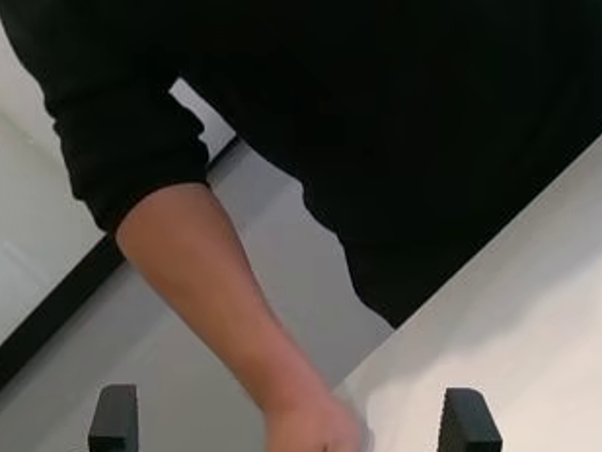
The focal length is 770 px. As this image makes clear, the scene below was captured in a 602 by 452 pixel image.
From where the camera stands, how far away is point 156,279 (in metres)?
0.612

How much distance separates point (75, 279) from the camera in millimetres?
1327

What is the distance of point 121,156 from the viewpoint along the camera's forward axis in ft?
1.999

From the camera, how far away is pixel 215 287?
23.13 inches

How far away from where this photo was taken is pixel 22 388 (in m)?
1.339

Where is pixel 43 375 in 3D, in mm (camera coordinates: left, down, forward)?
(462, 268, 1343)

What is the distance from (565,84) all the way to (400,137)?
157mm

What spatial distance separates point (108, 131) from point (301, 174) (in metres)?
0.194

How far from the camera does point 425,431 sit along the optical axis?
1.712 ft

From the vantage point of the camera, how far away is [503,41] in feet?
2.114

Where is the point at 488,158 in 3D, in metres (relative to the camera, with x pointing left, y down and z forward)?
(-0.162, -0.059, 0.681)

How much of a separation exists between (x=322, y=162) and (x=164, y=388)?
0.823 metres

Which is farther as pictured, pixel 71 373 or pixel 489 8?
pixel 71 373

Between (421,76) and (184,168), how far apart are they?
0.687ft

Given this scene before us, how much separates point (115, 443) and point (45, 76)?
50.4cm

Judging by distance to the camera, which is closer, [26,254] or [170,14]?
[170,14]

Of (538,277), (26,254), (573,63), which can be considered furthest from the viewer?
(26,254)

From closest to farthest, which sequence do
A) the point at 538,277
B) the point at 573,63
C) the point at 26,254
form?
the point at 538,277
the point at 573,63
the point at 26,254

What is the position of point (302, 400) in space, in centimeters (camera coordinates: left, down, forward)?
(-0.1, 12.3, 54.3)

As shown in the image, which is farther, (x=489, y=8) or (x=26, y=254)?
(x=26, y=254)

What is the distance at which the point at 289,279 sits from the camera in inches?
55.50

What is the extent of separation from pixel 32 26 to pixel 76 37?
3.9 centimetres

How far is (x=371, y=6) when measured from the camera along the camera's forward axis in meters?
0.596
